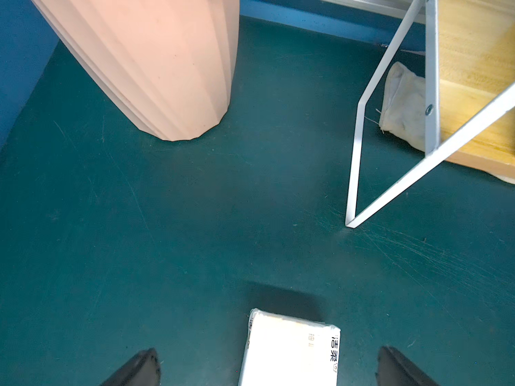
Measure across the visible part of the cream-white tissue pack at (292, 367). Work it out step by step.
True span ≈ 8.7 cm
Opposite edges: (243, 359), (336, 374)
Apparent span = √((336 - 243)² + (374 - 359)²) = 94 px
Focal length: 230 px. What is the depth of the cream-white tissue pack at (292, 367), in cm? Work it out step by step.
Distance from the camera = focal length · true span / apparent span = 230 · 8.7 / 94 = 21.3 cm
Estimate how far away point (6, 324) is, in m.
0.24
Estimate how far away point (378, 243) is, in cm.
29.9
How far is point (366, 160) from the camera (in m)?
0.33
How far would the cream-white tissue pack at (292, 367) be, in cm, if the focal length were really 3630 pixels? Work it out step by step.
Distance from the camera = focal length · true span / apparent span = 3630 · 8.7 / 94 = 336.0 cm
